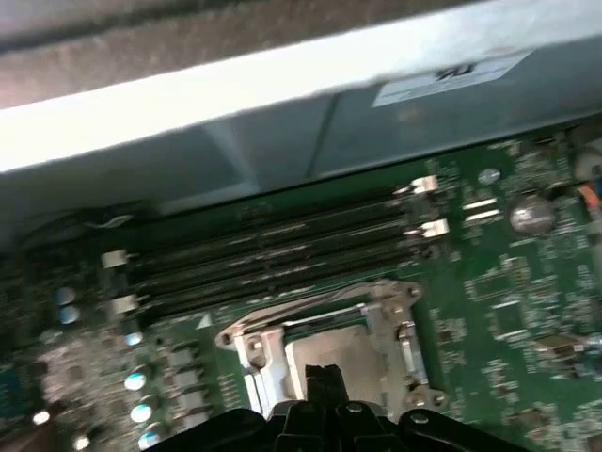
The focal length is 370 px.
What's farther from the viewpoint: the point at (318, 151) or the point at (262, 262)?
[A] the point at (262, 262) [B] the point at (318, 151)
A

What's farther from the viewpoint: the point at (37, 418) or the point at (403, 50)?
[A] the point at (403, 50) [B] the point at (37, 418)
B

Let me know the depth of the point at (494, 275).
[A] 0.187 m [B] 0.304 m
A

